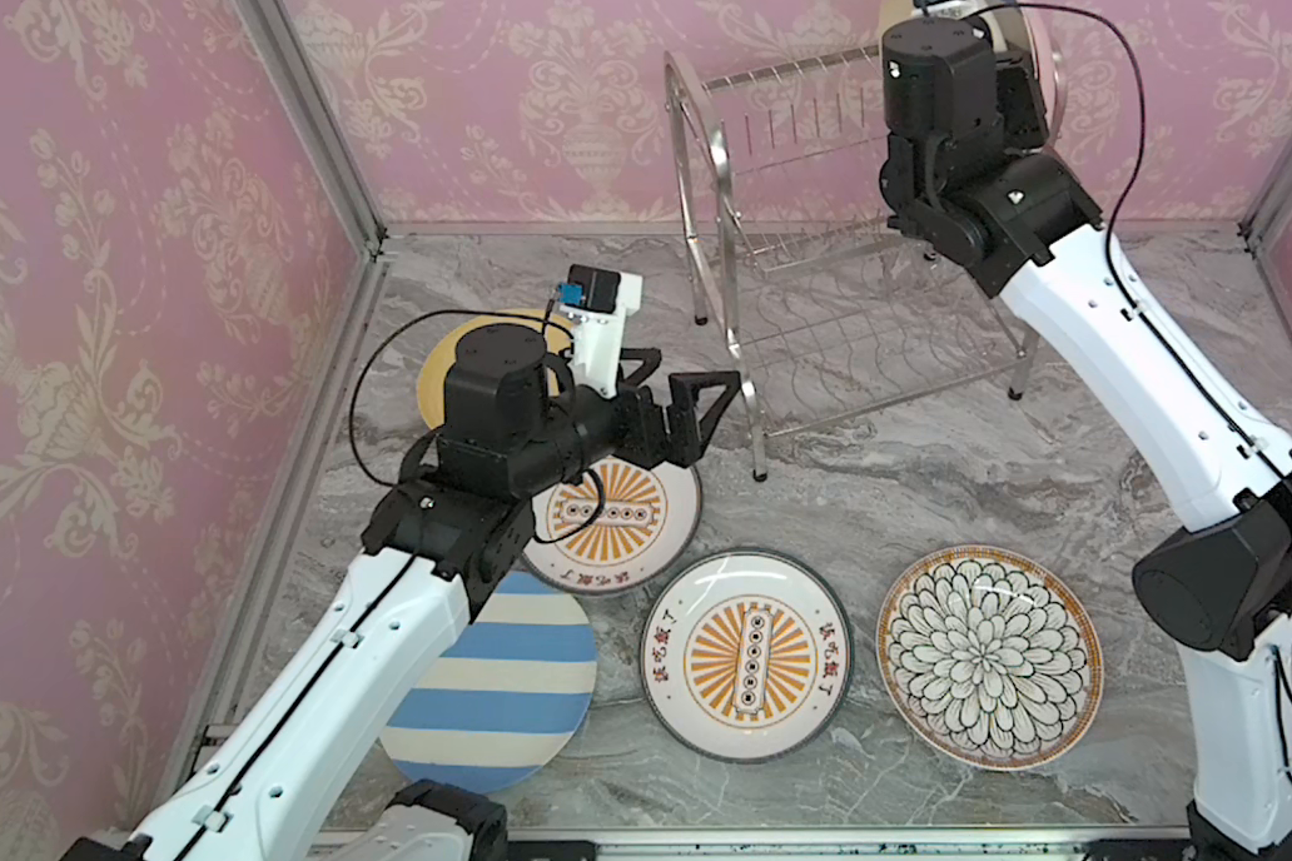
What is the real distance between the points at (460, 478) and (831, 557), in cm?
45.5
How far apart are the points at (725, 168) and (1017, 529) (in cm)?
49.3
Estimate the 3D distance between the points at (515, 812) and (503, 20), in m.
0.798
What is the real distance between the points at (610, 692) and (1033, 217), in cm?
59.2
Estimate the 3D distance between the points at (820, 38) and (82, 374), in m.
0.777
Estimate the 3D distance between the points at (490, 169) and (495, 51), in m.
0.186
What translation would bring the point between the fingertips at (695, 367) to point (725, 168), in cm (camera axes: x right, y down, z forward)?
2.5, -16.3, -0.5
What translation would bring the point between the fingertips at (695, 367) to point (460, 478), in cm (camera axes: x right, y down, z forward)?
-14.0, 6.3, -16.2
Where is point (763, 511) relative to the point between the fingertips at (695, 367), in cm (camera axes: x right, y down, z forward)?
5.5, 16.3, 21.5
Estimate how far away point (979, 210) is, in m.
0.560
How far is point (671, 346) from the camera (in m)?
1.117
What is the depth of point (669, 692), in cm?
84.6
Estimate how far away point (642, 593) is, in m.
0.916
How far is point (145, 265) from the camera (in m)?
0.842
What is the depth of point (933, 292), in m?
1.168
